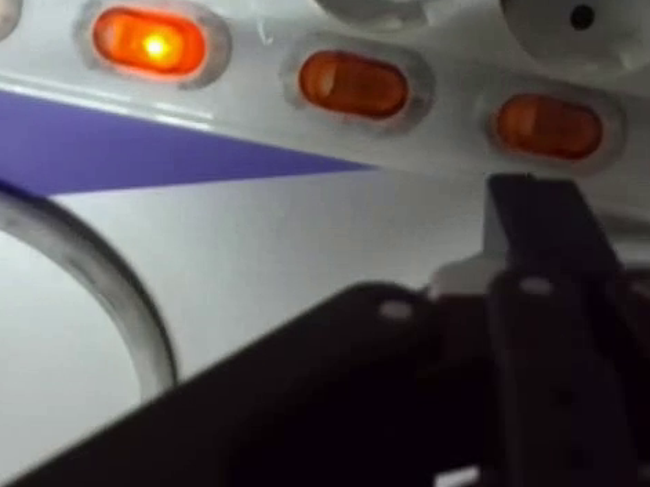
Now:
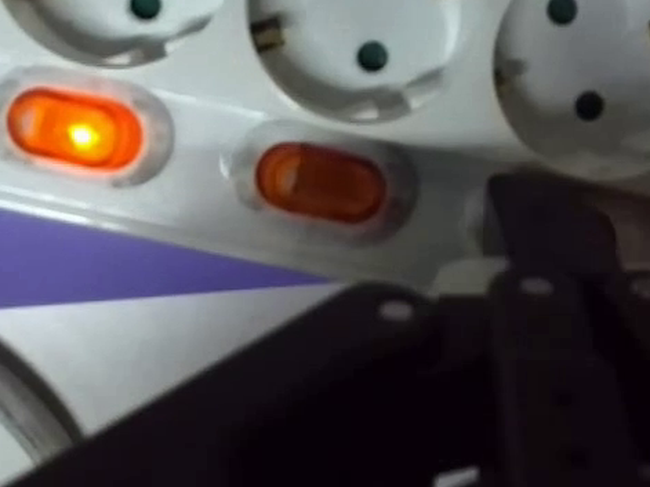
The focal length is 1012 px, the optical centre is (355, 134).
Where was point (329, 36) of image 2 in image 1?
out of view
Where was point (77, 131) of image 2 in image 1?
[151, 43]
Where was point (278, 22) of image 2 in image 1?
out of view
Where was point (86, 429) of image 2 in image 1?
[155, 293]
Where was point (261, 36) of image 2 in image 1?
out of view
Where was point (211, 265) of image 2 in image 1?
[259, 155]
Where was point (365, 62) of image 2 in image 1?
out of view
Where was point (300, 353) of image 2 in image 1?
on the gripper
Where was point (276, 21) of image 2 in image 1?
out of view
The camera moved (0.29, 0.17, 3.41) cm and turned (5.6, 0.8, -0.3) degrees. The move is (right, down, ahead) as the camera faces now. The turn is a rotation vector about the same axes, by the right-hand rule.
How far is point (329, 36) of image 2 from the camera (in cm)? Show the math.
Same point in image 1: out of view, so can't triangulate
Estimated depth ≈ 18.5 cm
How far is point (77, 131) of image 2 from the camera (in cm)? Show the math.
Same point in image 1: (151, 43)
Lens distortion: small
Corrected for the turn = (151, 43) rotated by (-5.6, -0.8, 0.3) degrees = (137, 141)
Shift in x = 137 − 77 = 60 px
Pixels from centre = 137 − 355 = -218 px
Depth = (focal length × move right − pixels from centre × move ahead) ÷ shift = (1012 × 0.29 − (-218) × 3.41) ÷ 60 = (293.48 − (-743.38)) ÷ 60 = 1036.86 ÷ 60 = 17.3 cm
